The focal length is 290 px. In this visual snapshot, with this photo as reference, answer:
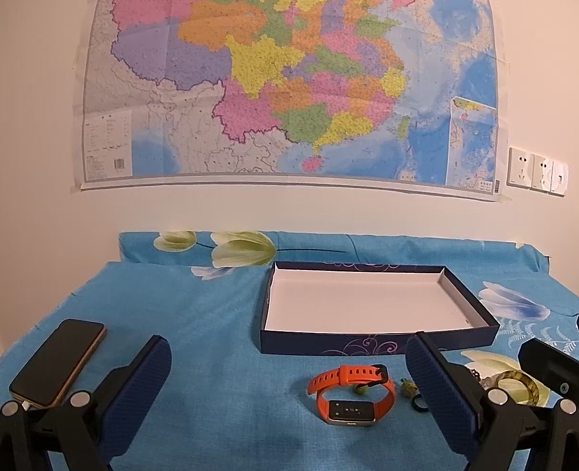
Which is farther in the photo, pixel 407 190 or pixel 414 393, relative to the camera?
pixel 407 190

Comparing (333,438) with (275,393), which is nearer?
(333,438)

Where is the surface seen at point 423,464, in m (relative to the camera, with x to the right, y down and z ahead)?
(0.107, 0.178, 0.159)

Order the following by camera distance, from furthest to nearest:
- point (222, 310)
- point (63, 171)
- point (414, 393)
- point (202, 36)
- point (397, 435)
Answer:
point (63, 171), point (202, 36), point (222, 310), point (414, 393), point (397, 435)

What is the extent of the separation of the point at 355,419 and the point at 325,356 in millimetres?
95

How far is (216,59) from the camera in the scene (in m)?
0.46

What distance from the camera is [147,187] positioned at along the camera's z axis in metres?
0.53

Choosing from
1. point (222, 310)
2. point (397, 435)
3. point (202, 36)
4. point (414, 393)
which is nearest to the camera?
point (397, 435)

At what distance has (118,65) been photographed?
1.492 ft

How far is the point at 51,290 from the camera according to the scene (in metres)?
0.60

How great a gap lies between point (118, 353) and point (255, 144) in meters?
0.41

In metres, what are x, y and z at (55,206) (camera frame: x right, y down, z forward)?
(-0.566, -0.082, 0.538)

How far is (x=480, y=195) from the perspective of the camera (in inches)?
21.22

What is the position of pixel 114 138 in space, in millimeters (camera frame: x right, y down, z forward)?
(-358, -205, 501)

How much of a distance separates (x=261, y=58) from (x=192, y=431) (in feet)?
1.83

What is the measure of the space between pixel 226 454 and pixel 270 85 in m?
0.54

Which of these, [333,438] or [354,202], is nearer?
[333,438]

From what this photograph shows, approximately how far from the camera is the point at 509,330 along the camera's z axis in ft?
1.04

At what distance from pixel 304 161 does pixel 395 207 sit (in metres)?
0.20

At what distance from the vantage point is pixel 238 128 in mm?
505

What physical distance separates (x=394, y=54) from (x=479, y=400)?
0.58 metres

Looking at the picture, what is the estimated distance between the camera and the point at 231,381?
254mm

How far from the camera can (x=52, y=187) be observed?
1.724 feet
